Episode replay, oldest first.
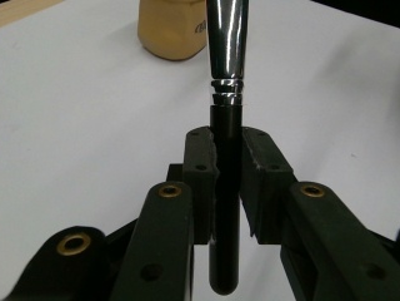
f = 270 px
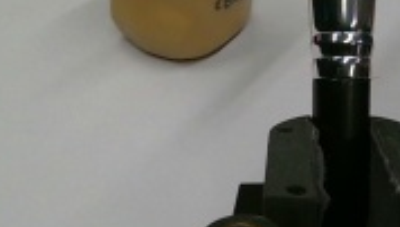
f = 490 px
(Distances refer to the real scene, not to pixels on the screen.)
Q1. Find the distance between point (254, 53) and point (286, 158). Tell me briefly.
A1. Around 212 millimeters, point to point.

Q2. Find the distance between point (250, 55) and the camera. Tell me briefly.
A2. Point (250, 55) sits about 290 millimeters away.

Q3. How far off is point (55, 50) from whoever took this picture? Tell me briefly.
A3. Roughly 301 millimeters from the viewpoint.

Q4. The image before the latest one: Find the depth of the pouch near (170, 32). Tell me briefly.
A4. The pouch near (170, 32) sits about 261 millimeters away.

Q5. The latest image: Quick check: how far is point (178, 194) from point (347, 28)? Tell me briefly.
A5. 147 millimeters

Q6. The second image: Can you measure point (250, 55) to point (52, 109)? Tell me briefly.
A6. 109 millimeters or so.

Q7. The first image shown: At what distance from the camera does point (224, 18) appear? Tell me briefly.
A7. Around 83 millimeters.

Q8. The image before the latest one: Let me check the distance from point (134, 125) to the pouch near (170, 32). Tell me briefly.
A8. Roughly 102 millimeters in a straight line.

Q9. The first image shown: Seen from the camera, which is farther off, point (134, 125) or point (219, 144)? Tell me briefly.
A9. Point (134, 125) sits farther back.

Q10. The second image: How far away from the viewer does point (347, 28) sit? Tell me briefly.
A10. It's about 83 millimeters away.

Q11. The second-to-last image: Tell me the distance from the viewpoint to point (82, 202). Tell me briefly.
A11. Roughly 179 millimeters from the viewpoint.

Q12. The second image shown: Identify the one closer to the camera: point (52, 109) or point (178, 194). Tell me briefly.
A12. I'd say point (178, 194).

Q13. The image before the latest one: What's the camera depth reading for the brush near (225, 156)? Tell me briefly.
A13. Estimated at 92 millimeters.

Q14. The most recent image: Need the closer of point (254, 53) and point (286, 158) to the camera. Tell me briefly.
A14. Looks like point (286, 158).

